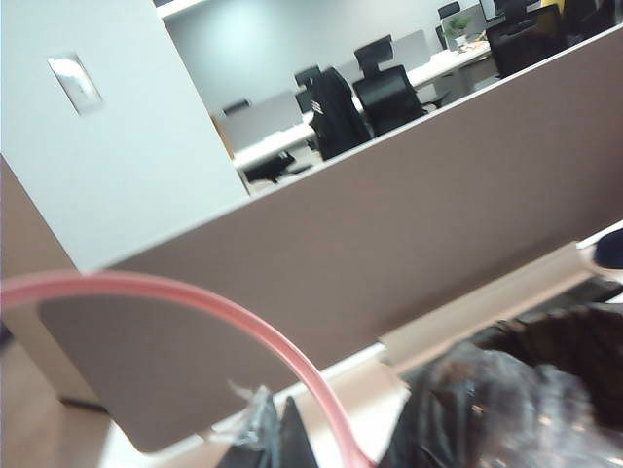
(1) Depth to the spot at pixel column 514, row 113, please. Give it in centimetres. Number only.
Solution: 69.5
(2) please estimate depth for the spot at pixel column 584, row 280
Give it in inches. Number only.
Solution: 29.8
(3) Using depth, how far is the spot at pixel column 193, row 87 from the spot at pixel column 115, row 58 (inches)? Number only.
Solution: 16.4
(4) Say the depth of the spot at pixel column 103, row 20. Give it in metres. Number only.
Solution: 2.041
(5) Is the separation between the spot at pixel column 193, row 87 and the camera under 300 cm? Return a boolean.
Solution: true
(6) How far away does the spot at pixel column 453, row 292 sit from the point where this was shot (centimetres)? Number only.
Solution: 77.3
